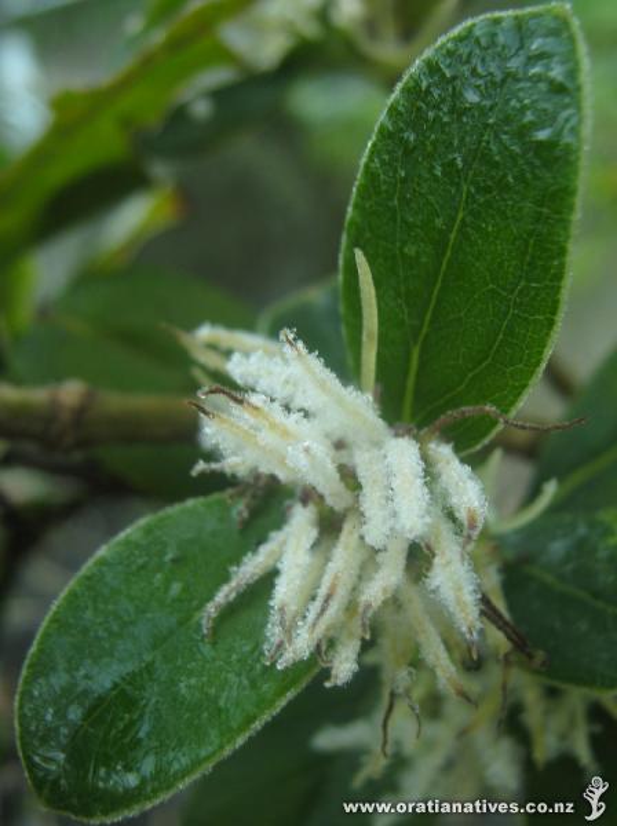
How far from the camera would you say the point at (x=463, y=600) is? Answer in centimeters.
15.1 centimeters or so.
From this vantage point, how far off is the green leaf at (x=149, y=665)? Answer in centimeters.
Around 16.1 centimeters.
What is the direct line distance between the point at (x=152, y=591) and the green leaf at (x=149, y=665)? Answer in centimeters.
Straight line: 0.9 centimeters.
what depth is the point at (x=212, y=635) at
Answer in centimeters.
16.1 centimeters.
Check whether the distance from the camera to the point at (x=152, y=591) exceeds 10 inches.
No.
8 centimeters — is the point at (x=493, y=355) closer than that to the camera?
No.
